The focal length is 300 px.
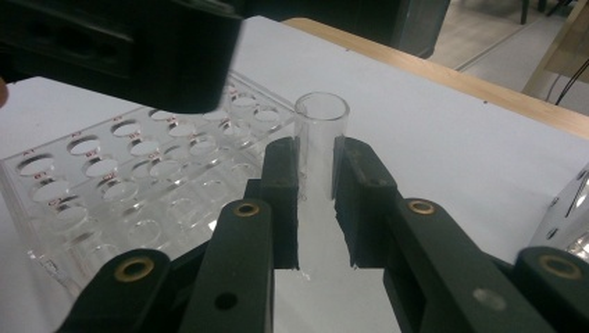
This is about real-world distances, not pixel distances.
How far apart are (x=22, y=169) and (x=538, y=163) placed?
384 mm

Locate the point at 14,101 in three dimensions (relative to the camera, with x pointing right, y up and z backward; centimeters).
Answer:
(-29.8, 6.9, -31.9)

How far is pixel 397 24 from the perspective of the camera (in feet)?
4.468

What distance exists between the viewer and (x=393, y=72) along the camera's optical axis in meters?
0.395

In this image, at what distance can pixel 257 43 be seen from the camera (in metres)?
0.451

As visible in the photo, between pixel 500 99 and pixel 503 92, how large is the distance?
20 millimetres

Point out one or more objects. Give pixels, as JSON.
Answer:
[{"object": "clear plastic rack", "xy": [140, 172]}, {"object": "clear test tube", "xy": [320, 132]}]

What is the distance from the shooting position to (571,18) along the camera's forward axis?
1088 mm

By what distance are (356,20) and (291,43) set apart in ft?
3.358

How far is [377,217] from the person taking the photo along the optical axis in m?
0.079

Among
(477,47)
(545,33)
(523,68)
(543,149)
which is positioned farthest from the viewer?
(545,33)

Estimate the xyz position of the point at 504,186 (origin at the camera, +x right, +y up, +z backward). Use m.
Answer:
(0.176, -0.017, -0.251)

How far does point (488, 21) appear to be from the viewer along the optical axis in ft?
8.752

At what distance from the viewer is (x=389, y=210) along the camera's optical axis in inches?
3.09

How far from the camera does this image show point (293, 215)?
0.079m

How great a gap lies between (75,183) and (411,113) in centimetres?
30.4

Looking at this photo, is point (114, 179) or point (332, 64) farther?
point (332, 64)

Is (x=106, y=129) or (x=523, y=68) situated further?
(x=523, y=68)
